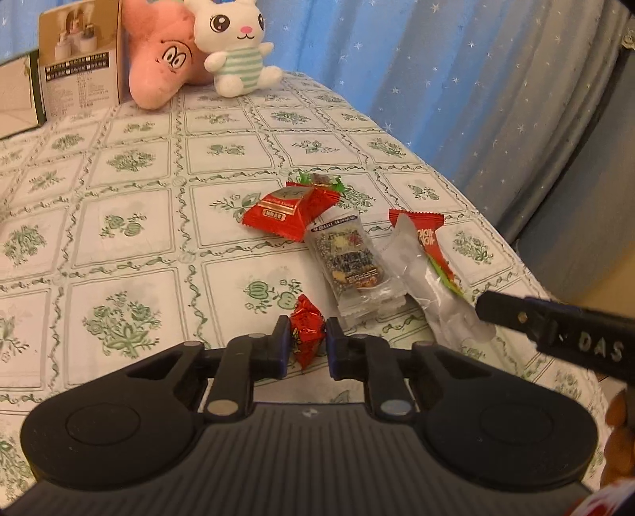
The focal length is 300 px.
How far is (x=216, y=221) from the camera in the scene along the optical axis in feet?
0.716

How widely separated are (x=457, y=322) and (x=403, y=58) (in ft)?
2.330

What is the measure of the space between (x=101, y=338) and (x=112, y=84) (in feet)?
1.258

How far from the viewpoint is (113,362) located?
0.130m

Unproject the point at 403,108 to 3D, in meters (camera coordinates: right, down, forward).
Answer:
(0.254, -0.388, 0.710)

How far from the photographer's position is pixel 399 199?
11.55 inches

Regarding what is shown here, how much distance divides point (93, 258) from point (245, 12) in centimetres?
38.4

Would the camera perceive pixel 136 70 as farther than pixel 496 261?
Yes

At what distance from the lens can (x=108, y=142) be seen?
0.264m

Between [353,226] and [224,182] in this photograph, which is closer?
[353,226]

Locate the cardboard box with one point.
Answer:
(79, 76)

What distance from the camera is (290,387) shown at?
14.7 centimetres

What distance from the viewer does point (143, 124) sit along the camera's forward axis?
300 mm

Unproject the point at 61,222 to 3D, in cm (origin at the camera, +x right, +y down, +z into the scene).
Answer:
(-20.7, -2.4, 18.1)

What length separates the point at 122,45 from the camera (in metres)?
0.284

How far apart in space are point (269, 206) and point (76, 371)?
6.67 inches

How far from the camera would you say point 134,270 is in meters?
0.173

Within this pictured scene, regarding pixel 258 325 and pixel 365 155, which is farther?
pixel 365 155
